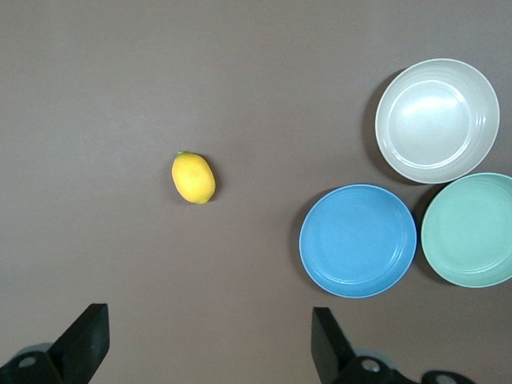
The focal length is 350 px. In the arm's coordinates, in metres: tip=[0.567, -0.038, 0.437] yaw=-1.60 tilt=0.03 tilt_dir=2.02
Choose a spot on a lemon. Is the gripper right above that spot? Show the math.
Lemon: at (192, 176)
Going straight down, the gripper lands at: (234, 203)
Error right in the image ≈ -0.063 m
Error up in the image ≈ 0.050 m
Image right, in the arm's axes = (cos(yaw), sin(yaw)) = (cos(-1.60), sin(-1.60)) = (-0.029, -1.000)
Image up, in the arm's axes = (-sin(yaw), cos(yaw)) = (1.000, -0.029)
Move = error right × image right + error up × image up = -0.063 × (-0.029, -1.000) + 0.050 × (1.000, -0.029) = (0.052, 0.062) m
New position = tip + move = (0.567, -0.038) + (0.052, 0.062) = (0.619, 0.024) m
Distance to move = √(0.052² + 0.062²) = 0.081 m
Lined up (within 0.02 m)? 0.081 ≥ 0.02, so no
